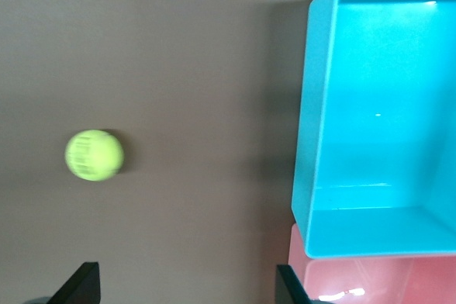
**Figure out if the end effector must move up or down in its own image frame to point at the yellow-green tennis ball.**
up

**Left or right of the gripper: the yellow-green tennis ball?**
left

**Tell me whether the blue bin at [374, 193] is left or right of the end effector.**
right

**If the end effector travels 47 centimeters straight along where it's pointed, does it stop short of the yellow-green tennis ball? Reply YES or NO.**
NO.

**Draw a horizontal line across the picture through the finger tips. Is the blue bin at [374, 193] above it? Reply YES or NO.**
YES.

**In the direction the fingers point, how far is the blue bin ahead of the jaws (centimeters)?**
30.1

